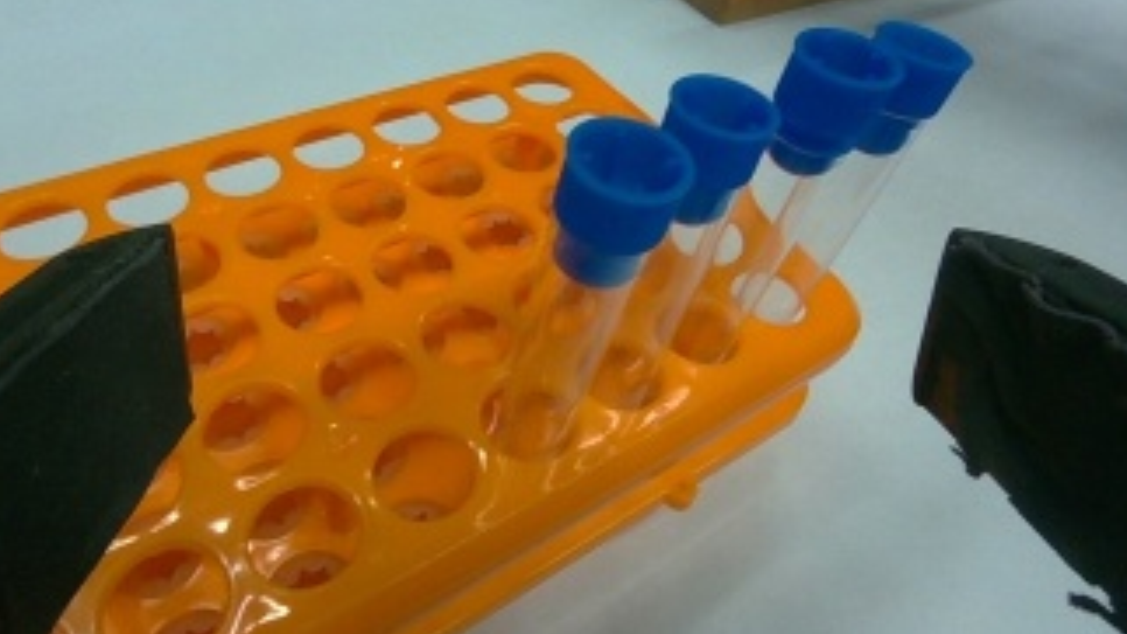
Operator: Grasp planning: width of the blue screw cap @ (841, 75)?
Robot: 1.5cm
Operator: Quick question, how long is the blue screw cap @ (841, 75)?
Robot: 2.2cm
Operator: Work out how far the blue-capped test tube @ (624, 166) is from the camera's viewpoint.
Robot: 9.7cm
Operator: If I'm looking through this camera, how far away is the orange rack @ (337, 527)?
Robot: 12.9cm
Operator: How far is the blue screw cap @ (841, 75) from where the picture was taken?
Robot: 11.8cm
